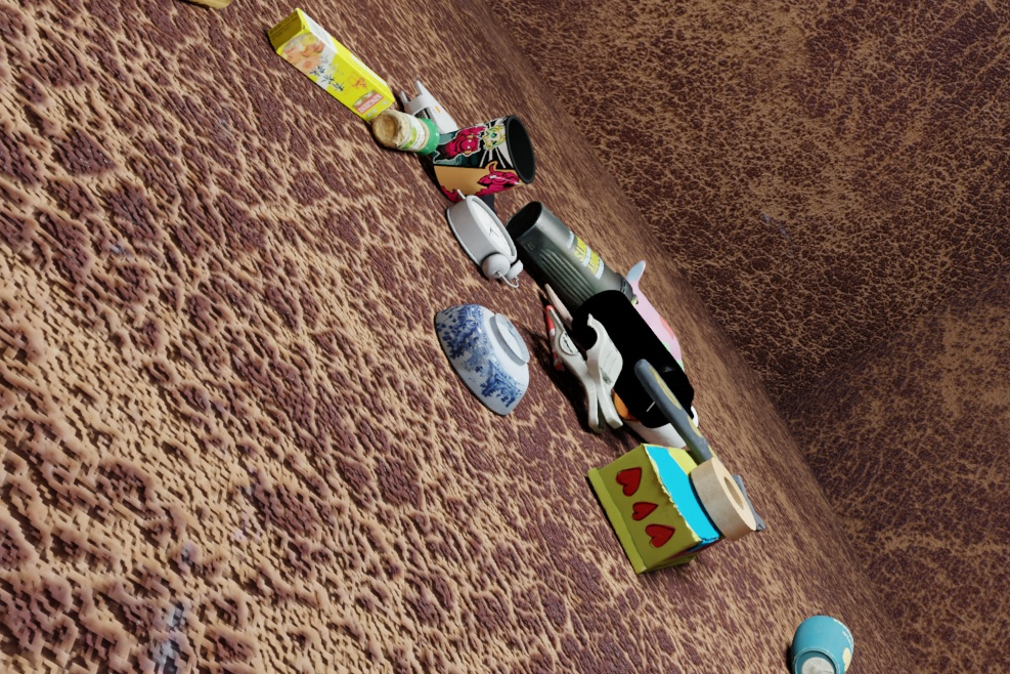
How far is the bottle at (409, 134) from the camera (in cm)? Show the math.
Edges: (370, 123), (439, 142)
Real size parallel to the image plane ≈ 7.9 cm
Apparent size = sqrt((439 - 370)^2 + (142 - 123)^2) = 72 px
Focal length ≈ 940 px
Distance from the camera = focal length * real size / apparent size = 940 * 7.9 / 72 = 103.1 cm
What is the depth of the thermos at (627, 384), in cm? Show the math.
Edges: (598, 293), (690, 415)
Real size parallel to the image plane ≈ 19.5 cm
Apparent size = sqrt((690 - 598)^2 + (415 - 293)^2) = 153 px
Distance from the camera = focal length * real size / apparent size = 940 * 19.5 / 153 = 119.8 cm
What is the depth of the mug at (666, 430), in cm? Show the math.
Edges: (613, 404), (699, 421)
Real size parallel to the image plane ≈ 11.8 cm
Apparent size = sqrt((699 - 613)^2 + (421 - 404)^2) = 88 px
Distance from the camera = focal length * real size / apparent size = 940 * 11.8 / 88 = 126.0 cm
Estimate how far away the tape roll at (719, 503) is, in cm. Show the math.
Edges: (700, 463), (745, 535)
Real size parallel to the image plane ≈ 9.6 cm
Apparent size = sqrt((745 - 700)^2 + (535 - 463)^2) = 85 px
Distance from the camera = focal length * real size / apparent size = 940 * 9.6 / 85 = 106.2 cm
